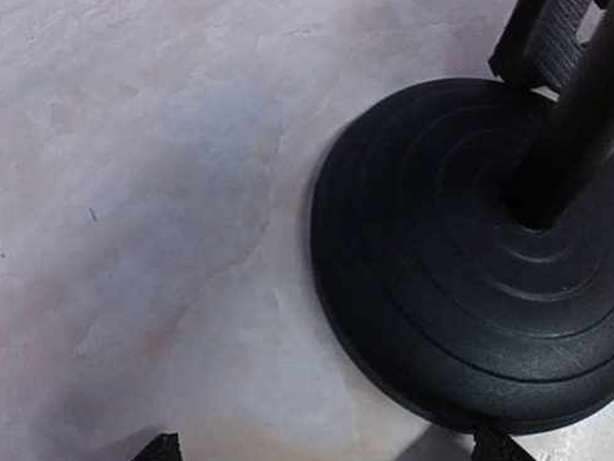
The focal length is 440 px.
> At what distance from the camera does the spot at (476, 379) appear? Tell me briefly.
Roughly 9.6 centimeters from the viewpoint.
> What is the direct line distance between the spot at (126, 400) and the spot at (480, 399)? Tell me briefly.
~9.0 centimeters
> Roughly how far is the spot at (483, 71) from the spot at (162, 109) in the actual scene? Tell me briefly.
Roughly 12.4 centimeters in a straight line.
> How long would a straight line from the spot at (576, 239) to the spot at (544, 325) be? Tell me briefly.
approx 2.9 centimeters
> Say which is nearer to the lens: the spot at (480, 399) or the spot at (483, 71). Answer in a sentence.
The nearer one is the spot at (480, 399).
> Which sits closer to the camera, the spot at (544, 325) or the spot at (162, 109), in this frame? Tell me briefly.
The spot at (544, 325), by the look of it.
> What's the depth of the spot at (126, 400) in this frame? Answer in a sentence.
It's about 10.4 centimeters away.
